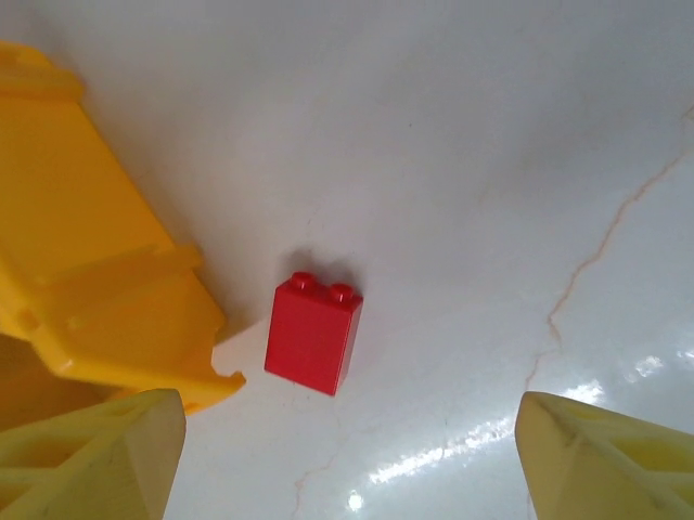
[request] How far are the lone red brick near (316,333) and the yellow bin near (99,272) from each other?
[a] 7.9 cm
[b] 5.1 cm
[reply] [a] 7.9 cm
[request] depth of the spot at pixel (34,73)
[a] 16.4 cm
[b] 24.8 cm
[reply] [a] 16.4 cm
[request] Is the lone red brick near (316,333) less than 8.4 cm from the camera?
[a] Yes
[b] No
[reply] [b] No
